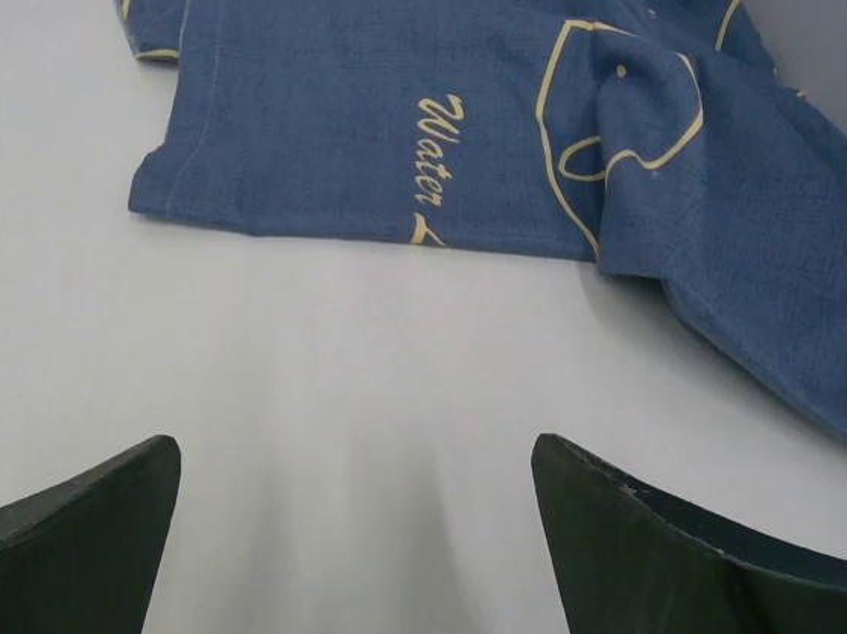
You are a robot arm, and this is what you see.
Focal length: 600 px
**Question:** How far ahead of your fingertips is the blue cloth @ (x=493, y=122), counting only the way the gripper faces?
**Answer:** around 0.220 m

**Question:** Does the blue cloth @ (x=493, y=122) appear on the left or right relative to the tool tip?
**Answer:** right

